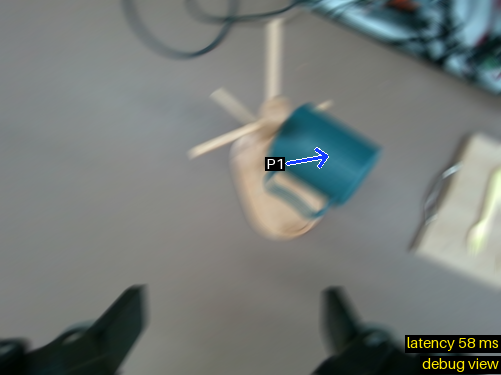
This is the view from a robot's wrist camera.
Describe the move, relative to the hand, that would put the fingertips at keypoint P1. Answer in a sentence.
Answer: Head 85 millimeters to the right, 84 millimeters up and 154 millimeters forward.
